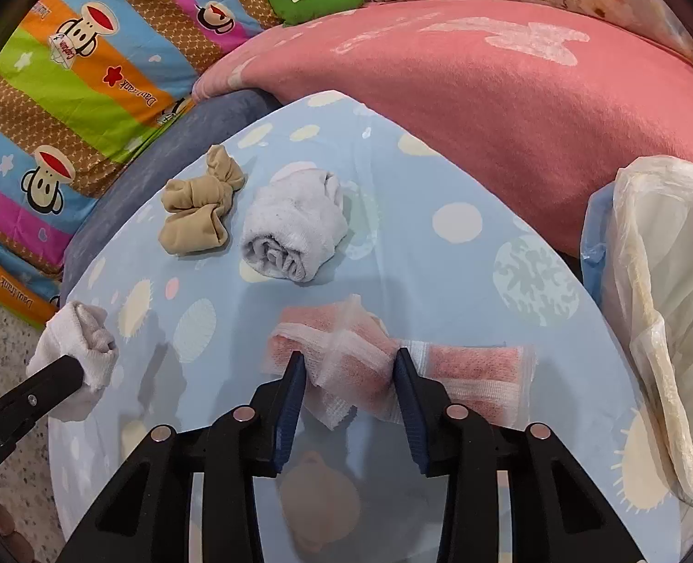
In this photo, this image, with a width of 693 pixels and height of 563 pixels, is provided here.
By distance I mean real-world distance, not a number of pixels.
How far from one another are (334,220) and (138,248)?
0.278m

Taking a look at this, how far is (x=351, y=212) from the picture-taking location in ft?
0.592

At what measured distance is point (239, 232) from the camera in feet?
0.689

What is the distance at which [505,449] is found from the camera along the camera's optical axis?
0.203ft

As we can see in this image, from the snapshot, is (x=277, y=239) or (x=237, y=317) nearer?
(x=277, y=239)

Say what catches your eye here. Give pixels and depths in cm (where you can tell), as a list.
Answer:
- tan knotted sock (201, 210): 19.4 cm
- blue spotted table (463, 265): 13.6 cm
- rolled grey-white sock (293, 228): 13.4 cm
- white plastic bag (661, 302)
- pink blanket (486, 95): 21.4 cm

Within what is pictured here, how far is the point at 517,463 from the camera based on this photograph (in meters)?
0.059

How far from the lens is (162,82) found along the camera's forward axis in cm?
58.9

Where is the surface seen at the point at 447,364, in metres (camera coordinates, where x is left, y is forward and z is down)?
(-0.041, 0.108, 0.034)

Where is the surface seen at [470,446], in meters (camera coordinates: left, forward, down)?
(-0.032, 0.060, 0.042)

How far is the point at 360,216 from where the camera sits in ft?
0.576

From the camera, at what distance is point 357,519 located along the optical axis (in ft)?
0.299

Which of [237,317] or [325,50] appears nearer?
[237,317]

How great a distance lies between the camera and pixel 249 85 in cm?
51.3

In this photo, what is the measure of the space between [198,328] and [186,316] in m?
0.021

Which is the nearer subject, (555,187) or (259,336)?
(259,336)

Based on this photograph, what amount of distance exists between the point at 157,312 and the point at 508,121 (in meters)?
0.371

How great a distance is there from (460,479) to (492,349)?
6.5 centimetres
